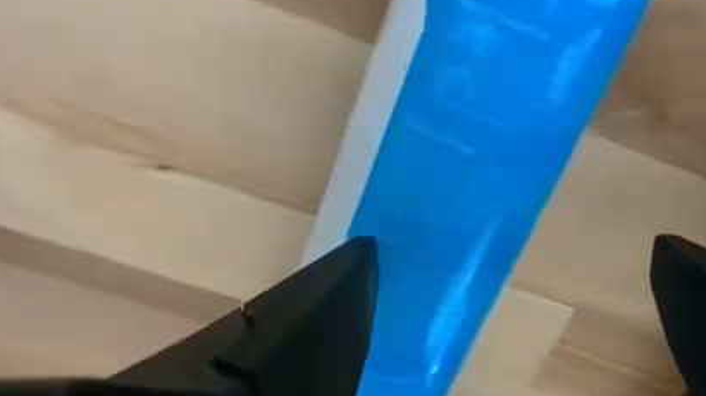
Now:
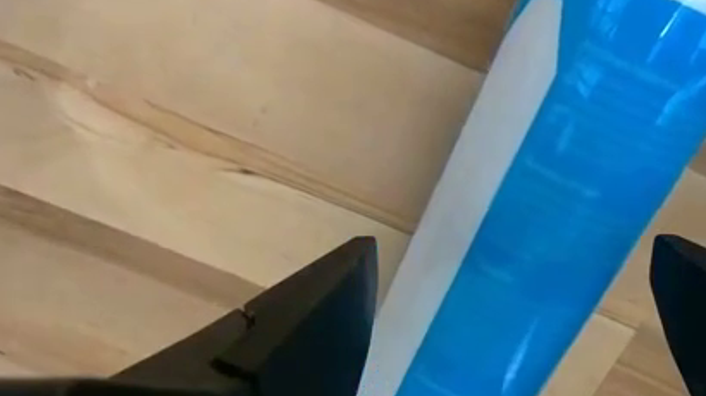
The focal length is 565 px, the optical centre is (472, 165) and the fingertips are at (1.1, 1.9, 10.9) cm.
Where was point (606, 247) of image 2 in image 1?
[509, 213]
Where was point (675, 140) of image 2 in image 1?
[570, 98]
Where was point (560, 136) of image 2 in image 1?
[446, 98]
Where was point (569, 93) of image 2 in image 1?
[454, 59]
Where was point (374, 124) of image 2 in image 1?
[278, 108]
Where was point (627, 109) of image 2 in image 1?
[517, 67]
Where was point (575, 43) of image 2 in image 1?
[456, 7]
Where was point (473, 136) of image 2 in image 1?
[356, 108]
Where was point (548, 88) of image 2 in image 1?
[419, 42]
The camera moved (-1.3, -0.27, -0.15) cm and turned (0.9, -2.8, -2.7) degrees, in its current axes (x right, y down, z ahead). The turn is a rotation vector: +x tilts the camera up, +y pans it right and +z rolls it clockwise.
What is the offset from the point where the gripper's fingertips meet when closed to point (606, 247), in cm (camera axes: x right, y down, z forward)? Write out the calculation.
Same point in image 1: (509, 213)
Lens distortion: small
Without the rotation = (509, 213) rotated by (-0.9, 2.8, 2.7) degrees = (534, 225)
Shift in x = 534 - 606 = -72 px
Pixels from centre = 534 - 472 = 62 px
Depth = (focal length * move right - pixels from centre * move ahead) / shift = (565 * (-1.3) - 62 * (-0.15)) / (-72) = (-734.5 - (-9.3)) / (-72) = -725.2 / (-72) = 10.1 cm
Right of the camera = (x - centre x) * depth / focal length = (606 - 472) * 10.1 / 565 = 2.4 cm
Down from the camera = (y - centre y) * depth / focal length = (247 - 165) * 10.1 / 565 = 1.5 cm
Offset = (right, down, depth) - fingertips = (2.4, 1.5, 10.1) - (1.1, 1.9, 10.9) = (1.3, -0.4, -0.8) cm
Between the fingers? yes
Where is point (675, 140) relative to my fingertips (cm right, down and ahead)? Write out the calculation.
Same point in image 1: (570, 98)
Lens distortion: small
Without the rotation = (570, 98) rotated by (-0.9, 2.8, 2.7) degrees = (601, 112)
Shift in x = 601 - 675 = -74 px
Pixels from centre = 601 - 472 = 129 px
Depth = (focal length * move right - pixels from centre * move ahead) / shift = (565 * (-1.3) - 129 * (-0.15)) / (-74) = (-734.5 - (-19.35)) / (-74) = -715.15 / (-74) = 9.7 cm
Right of the camera = (x - centre x) * depth / focal length = (675 - 472) * 9.7 / 565 = 3.5 cm
Down from the camera = (y - centre y) * depth / focal length = (140 - 165) * 9.7 / 565 = -0.4 cm
Offset = (right, down, depth) - fingertips = (3.5, -0.4, 9.7) - (1.1, 1.9, 10.9) = (2.4, -2.3, -1.2) cm
Between the fingers? no
